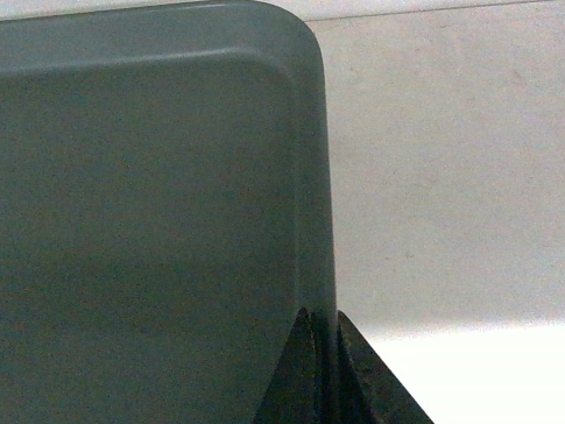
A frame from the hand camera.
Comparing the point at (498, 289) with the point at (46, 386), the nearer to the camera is the point at (46, 386).
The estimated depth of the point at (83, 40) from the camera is 161 mm.
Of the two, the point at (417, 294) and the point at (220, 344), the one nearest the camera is the point at (220, 344).
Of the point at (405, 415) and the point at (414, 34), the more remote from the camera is the point at (414, 34).
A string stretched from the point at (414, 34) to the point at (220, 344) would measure 270 mm.
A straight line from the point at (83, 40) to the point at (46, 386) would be 116 mm long.
